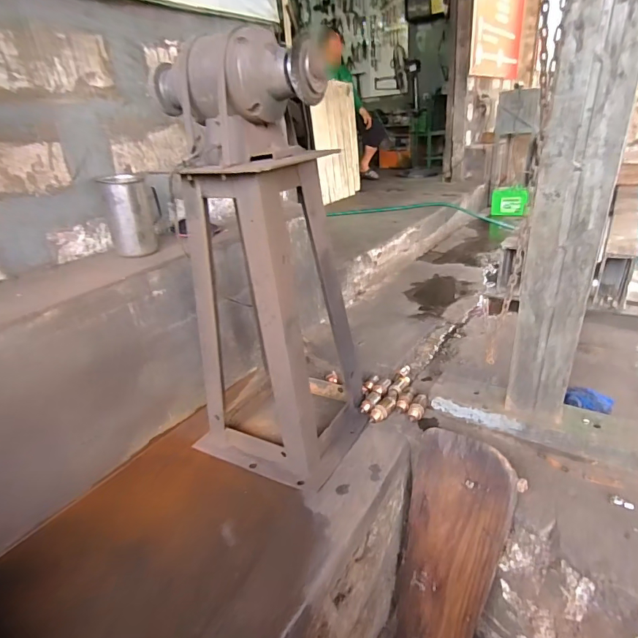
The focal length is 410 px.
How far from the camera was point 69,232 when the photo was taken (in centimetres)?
113.7

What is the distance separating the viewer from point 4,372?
3.011 ft

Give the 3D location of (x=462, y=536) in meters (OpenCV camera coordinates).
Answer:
(0.368, 0.557, 0.990)

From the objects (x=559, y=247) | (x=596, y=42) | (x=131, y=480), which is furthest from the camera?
(x=131, y=480)

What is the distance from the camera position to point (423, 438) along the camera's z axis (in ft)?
3.576

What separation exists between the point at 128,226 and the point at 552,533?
1292 millimetres

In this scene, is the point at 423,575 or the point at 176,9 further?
the point at 176,9

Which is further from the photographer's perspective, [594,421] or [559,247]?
[594,421]

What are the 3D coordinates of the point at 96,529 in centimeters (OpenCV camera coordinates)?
(-51.9, 49.9, 97.2)

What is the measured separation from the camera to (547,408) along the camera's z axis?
40.93 inches

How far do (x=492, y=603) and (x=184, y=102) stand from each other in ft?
4.676

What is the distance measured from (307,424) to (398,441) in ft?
0.957

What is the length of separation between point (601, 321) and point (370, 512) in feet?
4.478

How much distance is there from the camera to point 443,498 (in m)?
1.030

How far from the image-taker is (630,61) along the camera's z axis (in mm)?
693

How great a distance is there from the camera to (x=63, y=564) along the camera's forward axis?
0.905 metres

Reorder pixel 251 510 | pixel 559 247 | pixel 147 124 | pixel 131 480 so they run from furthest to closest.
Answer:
pixel 147 124, pixel 131 480, pixel 251 510, pixel 559 247

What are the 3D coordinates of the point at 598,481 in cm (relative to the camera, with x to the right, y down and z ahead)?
(68.6, 40.1, 93.8)

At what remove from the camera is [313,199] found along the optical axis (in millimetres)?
967

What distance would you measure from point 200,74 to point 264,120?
0.138 metres

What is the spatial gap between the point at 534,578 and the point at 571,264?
73.1 centimetres

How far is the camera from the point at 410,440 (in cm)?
115.4

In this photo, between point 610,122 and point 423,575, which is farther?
point 423,575
